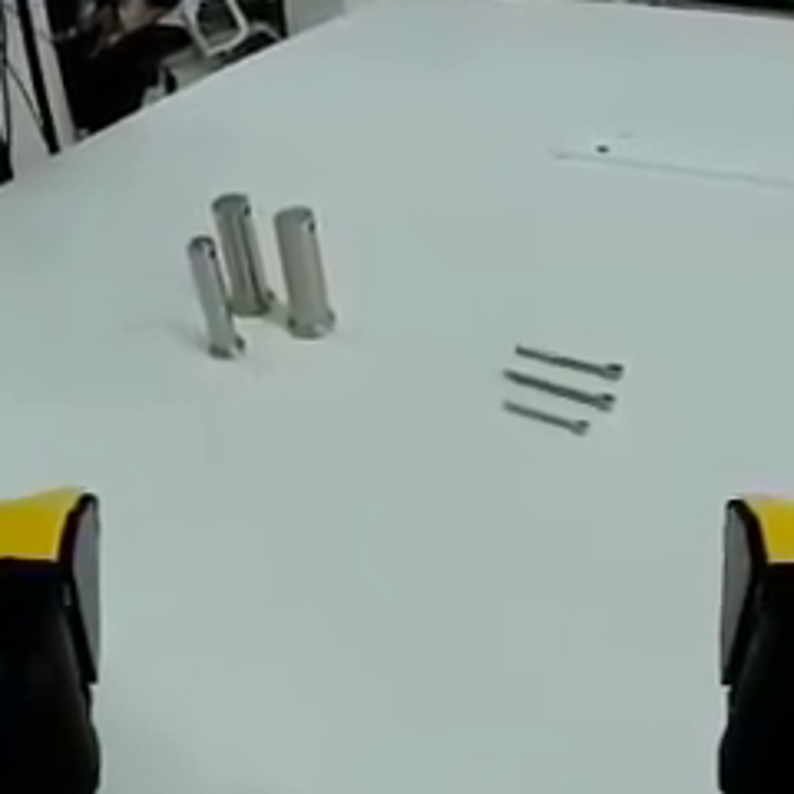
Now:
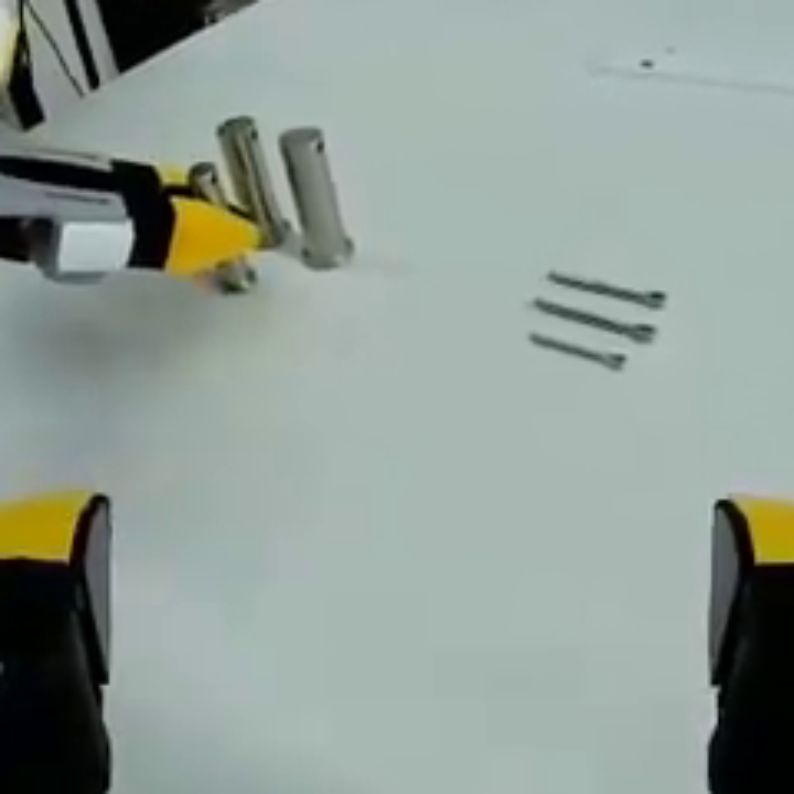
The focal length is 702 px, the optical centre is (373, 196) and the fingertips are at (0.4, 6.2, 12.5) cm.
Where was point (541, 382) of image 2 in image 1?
[512, 447]
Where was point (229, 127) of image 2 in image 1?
[223, 203]
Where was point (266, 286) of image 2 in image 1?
[253, 352]
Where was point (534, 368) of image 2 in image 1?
[505, 434]
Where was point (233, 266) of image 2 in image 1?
[221, 332]
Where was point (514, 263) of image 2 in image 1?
[485, 335]
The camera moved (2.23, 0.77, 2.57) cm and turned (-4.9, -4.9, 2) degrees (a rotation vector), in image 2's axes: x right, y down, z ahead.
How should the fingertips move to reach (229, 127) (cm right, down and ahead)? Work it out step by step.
Match in image 1: (223, 203)
Lens distortion: small
Corrected for the turn = (223, 203) rotated by (4.9, 4.9, -2) degrees = (284, 147)
Disparity in x = 284 - 229 = 55 px
Pixels from centre = 284 - 373 = -89 px
Depth = (focal length * move right - pixels from centre * move ahead) / disparity = (702 * 2.23 - (-89) * 2.57) / 55 = (1565.46 - (-228.73)) / 55 = 1794.19 / 55 = 32.6 cm
Right of the camera = (x - centre x) * depth / focal length = (229 - 373) * 32.6 / 702 = -6.7 cm
Down from the camera = (y - centre y) * depth / focal length = (127 - 196) * 32.6 / 702 = -3.2 cm
Offset = (right, down, depth) - fingertips = (-6.7, -3.2, 32.6) - (0.4, 6.2, 12.5) = (-7.1, -9.4, 20.1) cm
Between the fingers? no
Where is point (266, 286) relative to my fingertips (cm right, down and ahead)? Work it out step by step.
Match in image 1: (253, 352)
Lens distortion: small
Corrected for the turn = (253, 352) rotated by (4.9, 4.9, -2) degrees = (320, 292)
Disparity in x = 320 - 266 = 54 px
Pixels from centre = 320 - 373 = -53 px
Depth = (focal length * move right - pixels from centre * move ahead) / disparity = (702 * 2.23 - (-53) * 2.57) / 54 = (1565.46 - (-136.21)) / 54 = 1701.67 / 54 = 31.5 cm
Right of the camera = (x - centre x) * depth / focal length = (266 - 373) * 31.5 / 702 = -4.8 cm
Down from the camera = (y - centre y) * depth / focal length = (286 - 196) * 31.5 / 702 = 4.0 cm
Offset = (right, down, depth) - fingertips = (-4.8, 4.0, 31.5) - (0.4, 6.2, 12.5) = (-5.2, -2.2, 19.0) cm
Between the fingers? no
